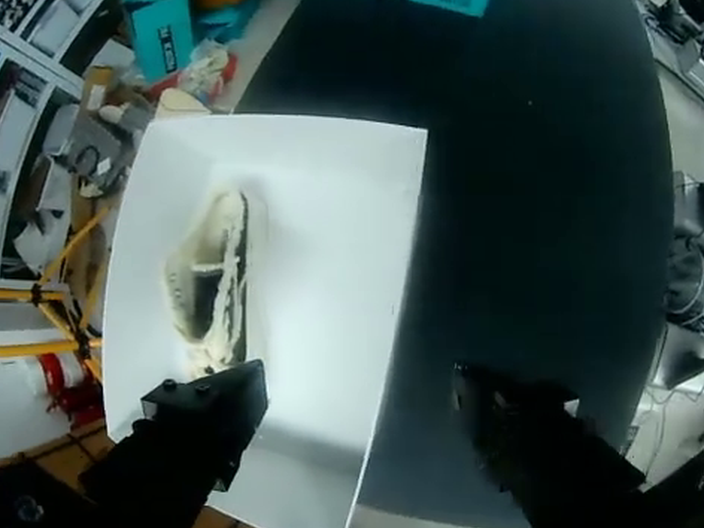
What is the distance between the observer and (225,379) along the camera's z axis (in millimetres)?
92

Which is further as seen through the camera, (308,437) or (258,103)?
(258,103)

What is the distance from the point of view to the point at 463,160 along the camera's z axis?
0.35m

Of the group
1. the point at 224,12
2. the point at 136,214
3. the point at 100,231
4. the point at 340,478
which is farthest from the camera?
the point at 100,231

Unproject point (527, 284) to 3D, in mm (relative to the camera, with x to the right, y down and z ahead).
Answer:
(202, 24, 325)

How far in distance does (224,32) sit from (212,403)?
1797mm

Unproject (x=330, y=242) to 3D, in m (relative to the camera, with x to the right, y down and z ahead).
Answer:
(-0.025, -0.025, 0.367)

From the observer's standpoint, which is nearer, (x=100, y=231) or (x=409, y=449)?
(x=409, y=449)

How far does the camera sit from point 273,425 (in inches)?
14.27

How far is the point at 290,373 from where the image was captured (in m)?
0.36

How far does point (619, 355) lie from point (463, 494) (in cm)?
27.6

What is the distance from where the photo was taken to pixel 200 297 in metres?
0.33

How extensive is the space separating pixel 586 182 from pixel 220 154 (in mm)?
481

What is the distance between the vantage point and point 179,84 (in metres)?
1.16

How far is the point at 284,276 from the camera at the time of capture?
1.228 ft

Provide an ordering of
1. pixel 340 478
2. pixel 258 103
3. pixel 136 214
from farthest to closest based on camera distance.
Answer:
pixel 258 103, pixel 340 478, pixel 136 214

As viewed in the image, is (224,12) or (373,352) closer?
(373,352)

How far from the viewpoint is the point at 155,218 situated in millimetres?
318

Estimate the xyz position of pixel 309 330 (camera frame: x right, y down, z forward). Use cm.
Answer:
(-5.0, 7.8, 36.4)

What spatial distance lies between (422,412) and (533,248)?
9.12 inches

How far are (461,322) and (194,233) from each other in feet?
1.07

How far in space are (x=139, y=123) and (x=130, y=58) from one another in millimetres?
452

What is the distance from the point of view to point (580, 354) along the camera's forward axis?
0.997 ft
